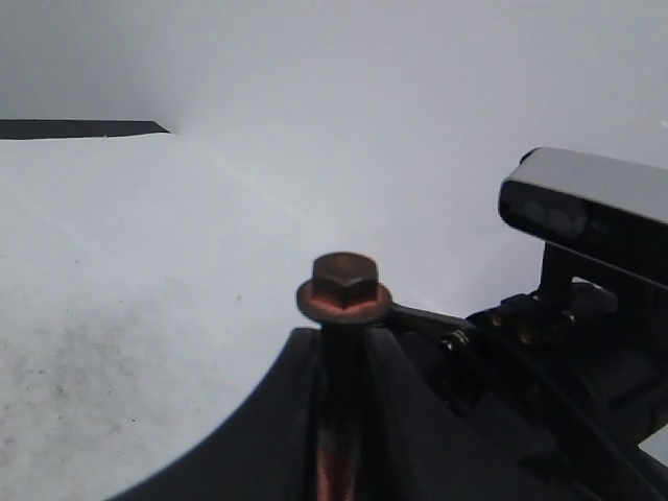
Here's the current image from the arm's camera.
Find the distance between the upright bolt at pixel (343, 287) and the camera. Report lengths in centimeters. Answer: 9.9 centimeters
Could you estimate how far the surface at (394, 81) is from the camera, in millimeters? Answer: 728 millimeters
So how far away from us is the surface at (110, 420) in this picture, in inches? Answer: 14.0 inches
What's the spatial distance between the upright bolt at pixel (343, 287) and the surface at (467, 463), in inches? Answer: 1.6 inches
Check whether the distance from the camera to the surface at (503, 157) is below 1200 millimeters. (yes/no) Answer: yes
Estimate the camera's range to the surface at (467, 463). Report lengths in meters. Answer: 0.067 meters
